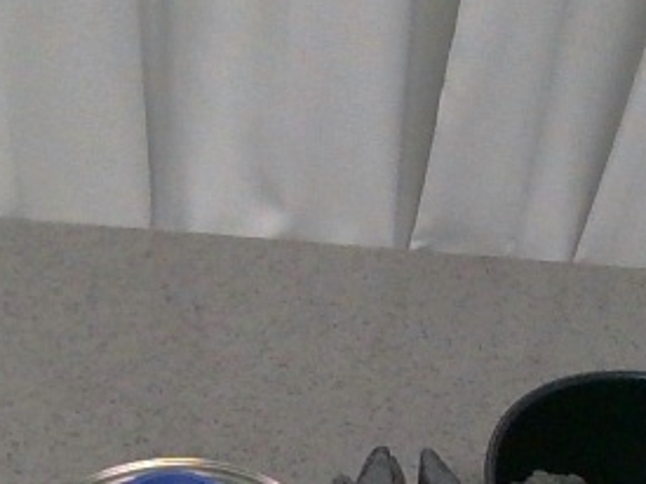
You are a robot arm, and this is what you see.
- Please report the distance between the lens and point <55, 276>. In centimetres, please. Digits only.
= 65.2
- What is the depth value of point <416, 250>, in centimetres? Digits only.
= 71.8
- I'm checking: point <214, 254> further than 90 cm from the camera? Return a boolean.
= false
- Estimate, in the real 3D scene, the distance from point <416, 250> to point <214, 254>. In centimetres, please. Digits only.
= 15.3
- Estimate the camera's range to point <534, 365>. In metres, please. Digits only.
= 0.601
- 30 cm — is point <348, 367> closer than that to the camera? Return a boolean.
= false
